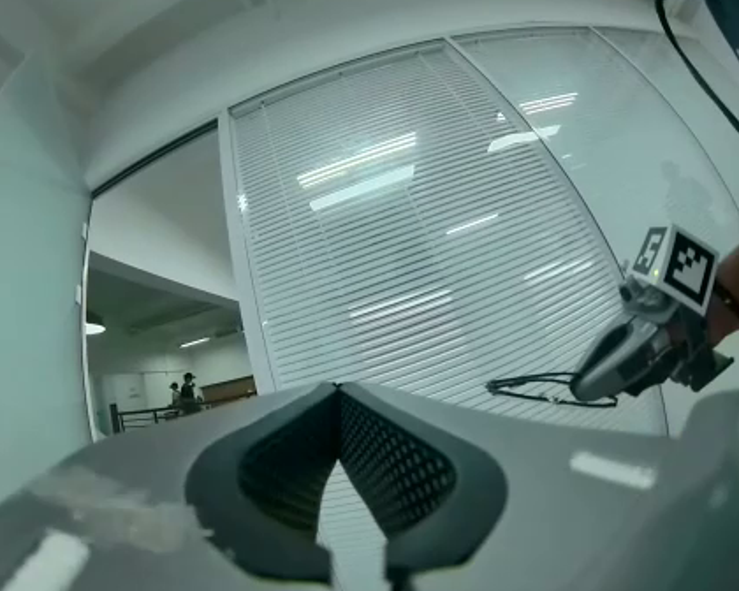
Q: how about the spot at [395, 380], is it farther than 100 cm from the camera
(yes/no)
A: no
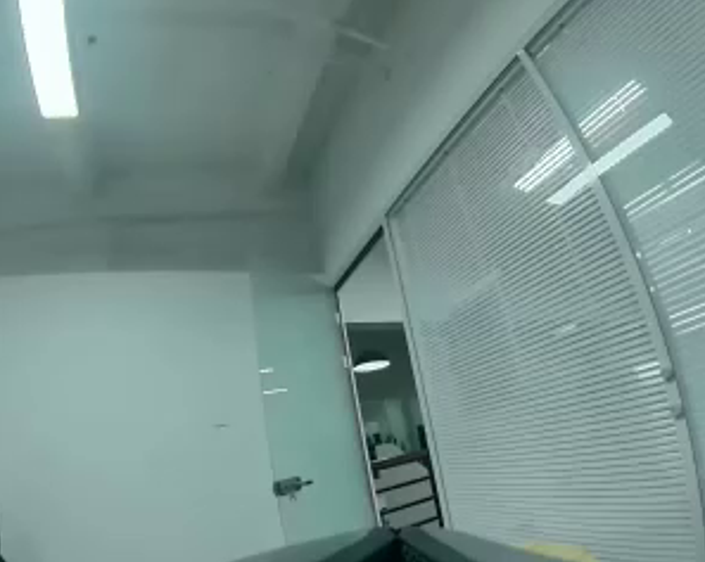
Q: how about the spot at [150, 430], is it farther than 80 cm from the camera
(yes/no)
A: yes
